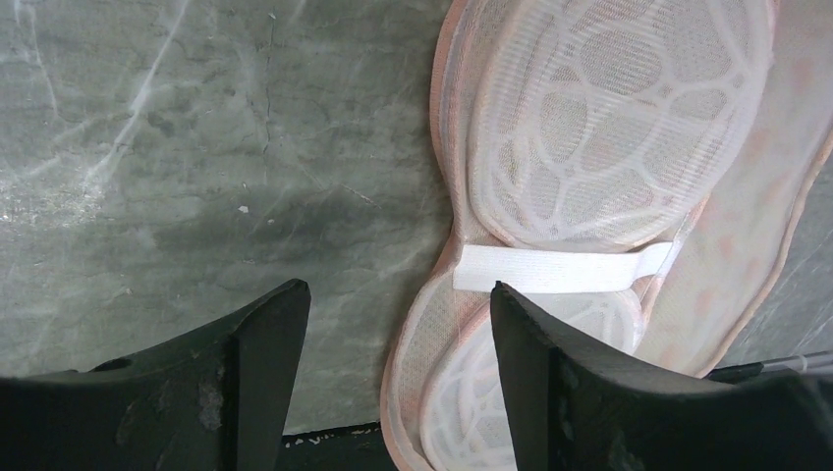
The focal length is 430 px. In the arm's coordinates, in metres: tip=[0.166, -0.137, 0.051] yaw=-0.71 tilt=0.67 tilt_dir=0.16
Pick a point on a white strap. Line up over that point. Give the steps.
White strap: at (536, 270)
Where the gripper would land: (355, 242)
Gap right in the image ≈ 0.082 m
Gap up in the image ≈ -0.018 m
Image right, in the arm's axes = (cos(yaw), sin(yaw)) = (cos(-0.71), sin(-0.71)) = (0.758, -0.652)
Image up, in the arm's axes = (-sin(yaw), cos(yaw)) = (0.652, 0.758)
Move = gap right × image right + gap up × image up = 0.082 × (0.758, -0.652) + (-0.018) × (0.652, 0.758) = (0.050, -0.067) m
Goal = tip + move = (0.166, -0.137) + (0.050, -0.067) = (0.216, -0.204) m
Distance to move = √(0.050² + (-0.067)²) = 0.084 m
Lined up before the move (within 0.02 m)? 0.084 ≥ 0.02, so no
